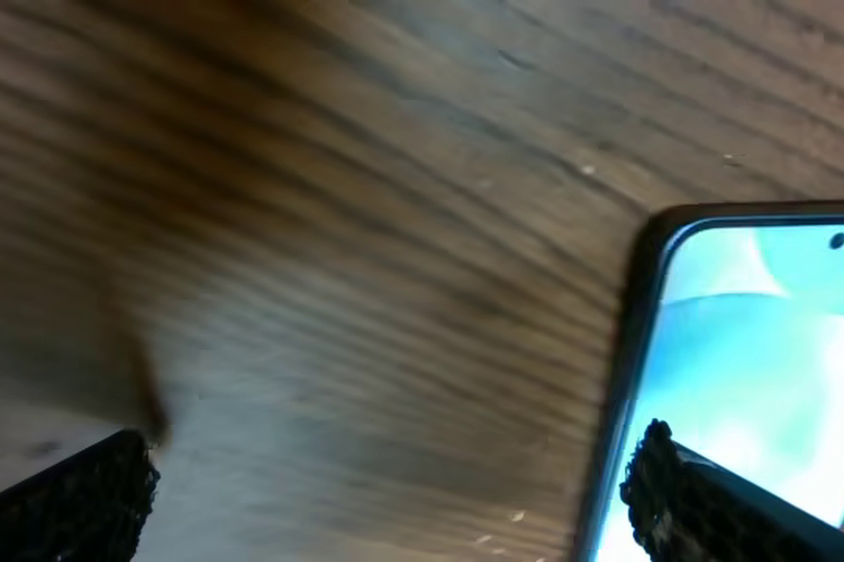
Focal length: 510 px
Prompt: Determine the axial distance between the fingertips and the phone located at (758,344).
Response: 0.8 in

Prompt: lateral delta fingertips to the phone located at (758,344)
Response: right 3.0 in

